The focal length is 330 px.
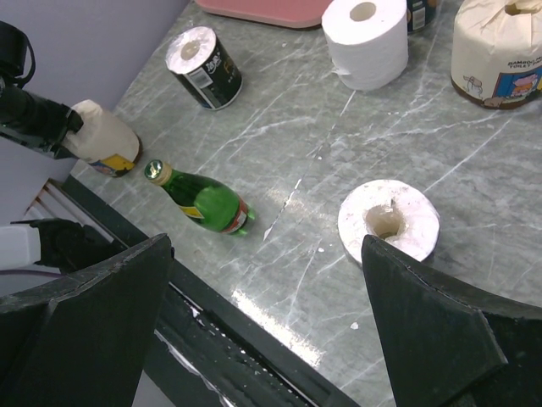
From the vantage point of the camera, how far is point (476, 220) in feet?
1.325

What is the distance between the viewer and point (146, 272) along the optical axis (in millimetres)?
121

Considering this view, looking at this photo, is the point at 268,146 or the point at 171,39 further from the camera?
the point at 171,39

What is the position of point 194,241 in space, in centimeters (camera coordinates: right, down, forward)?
(-13.6, 6.5, 54.7)

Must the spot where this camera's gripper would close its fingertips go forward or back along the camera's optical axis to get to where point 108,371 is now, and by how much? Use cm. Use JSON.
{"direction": "back", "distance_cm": 5.4}

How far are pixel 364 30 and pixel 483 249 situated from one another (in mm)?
314

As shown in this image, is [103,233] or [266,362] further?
[103,233]

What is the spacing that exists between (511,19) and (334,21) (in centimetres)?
21.0

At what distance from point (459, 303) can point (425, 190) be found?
39.7 centimetres

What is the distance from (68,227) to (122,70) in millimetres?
433

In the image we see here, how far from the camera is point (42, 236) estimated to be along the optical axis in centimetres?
46.9

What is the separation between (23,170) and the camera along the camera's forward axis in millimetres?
699

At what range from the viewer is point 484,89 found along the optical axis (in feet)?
1.356

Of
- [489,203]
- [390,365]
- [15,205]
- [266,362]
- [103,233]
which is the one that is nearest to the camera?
[390,365]

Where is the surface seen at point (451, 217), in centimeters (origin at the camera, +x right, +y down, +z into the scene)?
(21.9, 2.0, 41.5)

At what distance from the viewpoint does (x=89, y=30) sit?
0.679 m

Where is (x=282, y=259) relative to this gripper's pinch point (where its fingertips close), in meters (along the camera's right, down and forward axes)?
(0.013, 0.065, 0.330)

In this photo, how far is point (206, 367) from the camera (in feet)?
1.524

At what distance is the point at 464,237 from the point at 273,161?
0.295m

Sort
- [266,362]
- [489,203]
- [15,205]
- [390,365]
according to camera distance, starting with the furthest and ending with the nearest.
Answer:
[15,205] → [266,362] → [489,203] → [390,365]

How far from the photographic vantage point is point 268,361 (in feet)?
1.447

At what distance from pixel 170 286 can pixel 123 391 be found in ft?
1.513

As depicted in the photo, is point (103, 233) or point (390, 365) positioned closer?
point (390, 365)

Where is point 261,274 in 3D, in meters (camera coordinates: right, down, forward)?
(-0.023, 0.105, 0.484)

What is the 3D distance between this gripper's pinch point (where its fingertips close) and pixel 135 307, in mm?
59

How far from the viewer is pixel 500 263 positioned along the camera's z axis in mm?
380

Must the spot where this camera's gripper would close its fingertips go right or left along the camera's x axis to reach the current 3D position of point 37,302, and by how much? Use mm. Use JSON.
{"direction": "left", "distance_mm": 47}
